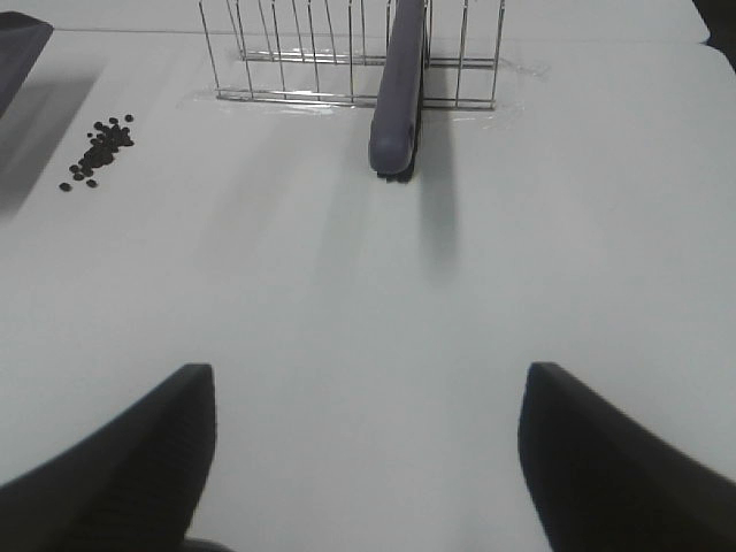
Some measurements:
Answer this for the image: the spot at (412,53) closer to the camera than the spot at (577,408)? Format: JSON
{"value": false}
For this image, is the spot at (170,96) less than 1000 mm away from the camera? Format: JSON
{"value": true}
What distance is the spot at (733,429) from the camera at? I need it in millimetres. Format: JSON
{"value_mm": 366}
farther from camera: the spot at (711,104) than the spot at (343,343)? Format: JSON
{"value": true}
